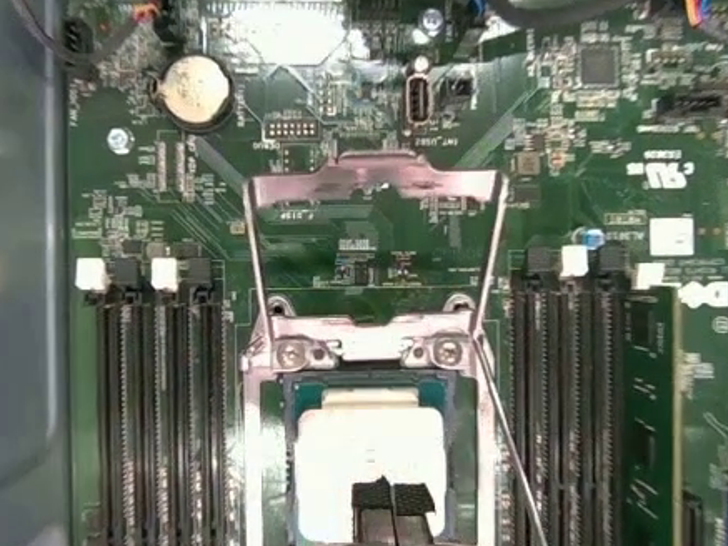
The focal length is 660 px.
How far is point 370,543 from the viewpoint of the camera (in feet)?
0.399

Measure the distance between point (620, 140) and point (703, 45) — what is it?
4.1cm

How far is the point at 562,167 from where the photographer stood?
205 mm

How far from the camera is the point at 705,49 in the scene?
0.206 meters

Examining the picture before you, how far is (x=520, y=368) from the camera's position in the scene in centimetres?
20.5

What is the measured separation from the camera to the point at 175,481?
0.200 metres

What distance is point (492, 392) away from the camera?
0.203m

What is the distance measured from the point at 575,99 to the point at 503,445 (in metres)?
0.110

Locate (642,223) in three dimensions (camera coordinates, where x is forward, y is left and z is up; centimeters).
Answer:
(20.7, -8.7, 1.5)

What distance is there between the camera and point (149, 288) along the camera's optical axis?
0.637ft

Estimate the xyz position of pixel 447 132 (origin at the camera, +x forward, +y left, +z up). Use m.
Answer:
(0.203, -0.026, 0.044)

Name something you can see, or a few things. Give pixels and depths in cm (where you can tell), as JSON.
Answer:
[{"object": "hinged metal bracket", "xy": [372, 183]}, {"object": "motherboard", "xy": [605, 134], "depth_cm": 20.6}, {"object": "cpu", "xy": [359, 433], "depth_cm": 19.6}]

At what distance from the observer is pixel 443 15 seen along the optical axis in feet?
0.664

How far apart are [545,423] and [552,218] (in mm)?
63

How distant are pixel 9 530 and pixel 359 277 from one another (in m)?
0.116
